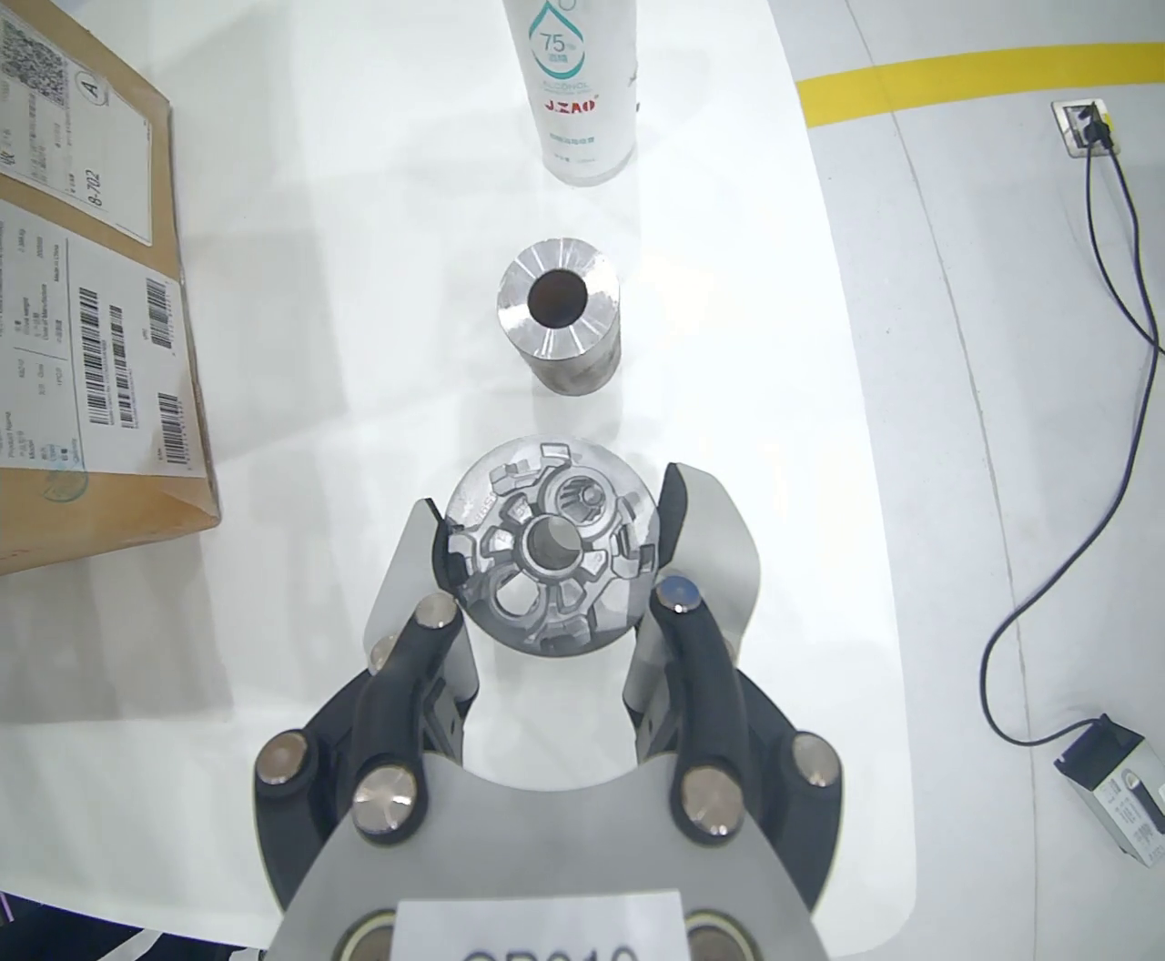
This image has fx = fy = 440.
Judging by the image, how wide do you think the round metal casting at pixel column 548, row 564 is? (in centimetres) Best guess: 5.2cm.
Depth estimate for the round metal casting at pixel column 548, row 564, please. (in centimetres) It's about 10.8cm away.
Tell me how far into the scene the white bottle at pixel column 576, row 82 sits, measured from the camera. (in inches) Approximately 5.1in.
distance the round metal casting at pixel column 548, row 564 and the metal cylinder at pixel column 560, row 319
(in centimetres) Estimated: 7.6cm.
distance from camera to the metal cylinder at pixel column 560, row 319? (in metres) Looks like 0.136m.
